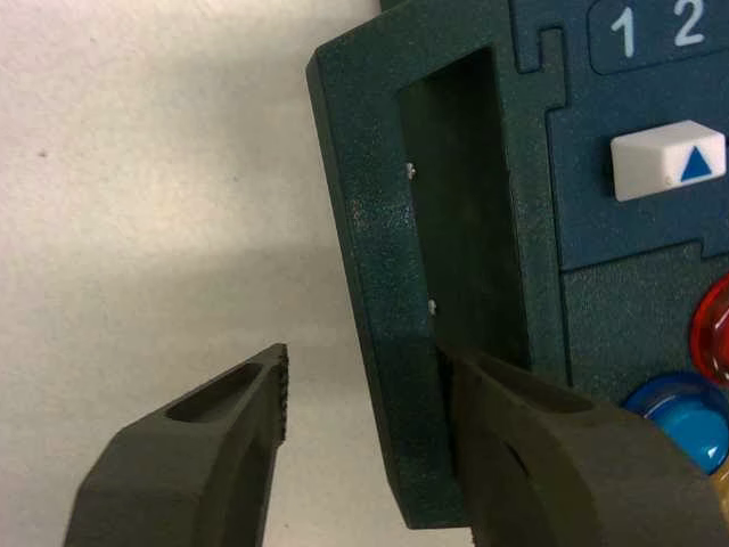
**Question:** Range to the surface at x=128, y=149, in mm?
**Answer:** 166 mm

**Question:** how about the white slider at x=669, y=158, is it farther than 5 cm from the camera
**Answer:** yes

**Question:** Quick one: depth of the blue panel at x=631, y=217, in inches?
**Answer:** 4.5 in

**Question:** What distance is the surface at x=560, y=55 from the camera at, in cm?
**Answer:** 10.5 cm

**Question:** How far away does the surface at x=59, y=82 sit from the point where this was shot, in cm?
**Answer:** 15.7 cm

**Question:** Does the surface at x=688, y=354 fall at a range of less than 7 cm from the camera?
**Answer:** no

